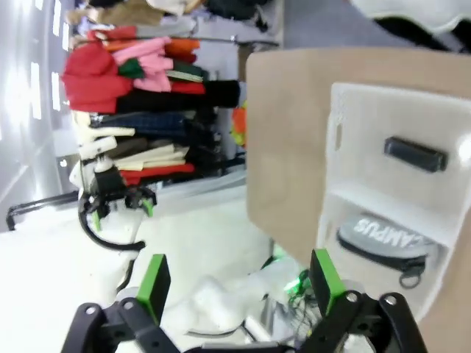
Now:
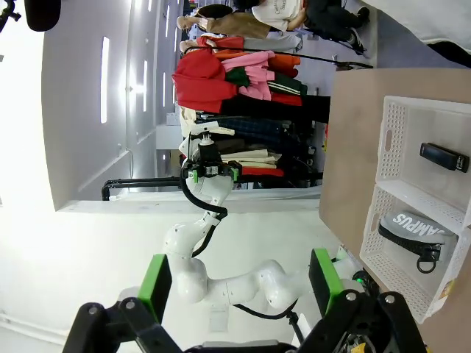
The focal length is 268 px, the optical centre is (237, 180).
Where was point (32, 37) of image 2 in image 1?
out of view
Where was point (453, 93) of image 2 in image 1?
[425, 79]
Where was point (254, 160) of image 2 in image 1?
[160, 159]
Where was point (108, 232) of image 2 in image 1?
[22, 267]
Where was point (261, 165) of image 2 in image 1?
[169, 163]
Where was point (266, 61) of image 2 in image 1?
[162, 48]
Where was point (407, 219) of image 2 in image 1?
[371, 226]
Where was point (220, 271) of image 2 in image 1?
hidden
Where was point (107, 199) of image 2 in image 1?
[14, 229]
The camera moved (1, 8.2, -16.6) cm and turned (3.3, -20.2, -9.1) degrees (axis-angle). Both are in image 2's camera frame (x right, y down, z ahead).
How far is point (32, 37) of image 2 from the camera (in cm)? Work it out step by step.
Match in image 1: out of view, so can't triangulate
Depth ≈ 134.6 cm
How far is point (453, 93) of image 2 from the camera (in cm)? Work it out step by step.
Match in image 1: (425, 79)
Lens distortion: too large to triangulate
Depth ≈ 39.0 cm
